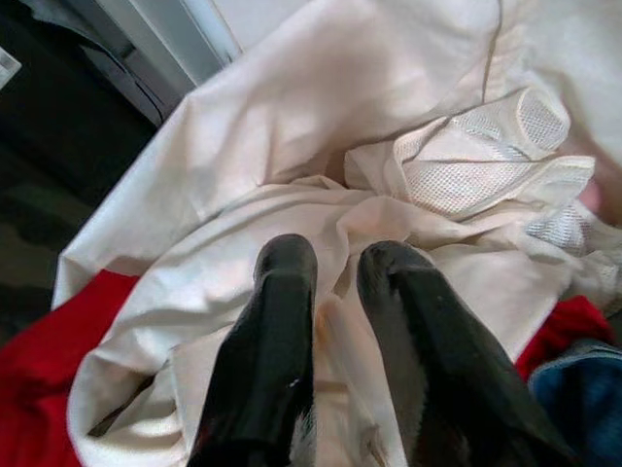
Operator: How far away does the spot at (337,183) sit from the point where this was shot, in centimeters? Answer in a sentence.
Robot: From the lens, the spot at (337,183) is about 30.0 centimeters away.
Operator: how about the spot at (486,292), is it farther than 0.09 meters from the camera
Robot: yes
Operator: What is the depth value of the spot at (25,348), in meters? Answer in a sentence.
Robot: From where the picture was taken, the spot at (25,348) is about 0.181 meters away.
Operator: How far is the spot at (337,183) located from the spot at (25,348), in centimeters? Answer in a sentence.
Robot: Measured point to point, the spot at (337,183) and the spot at (25,348) are 21.2 centimeters apart.
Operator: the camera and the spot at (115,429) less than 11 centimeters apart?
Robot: no
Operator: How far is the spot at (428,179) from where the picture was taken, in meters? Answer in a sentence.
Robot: Relative to the camera, the spot at (428,179) sits at a depth of 0.287 meters.
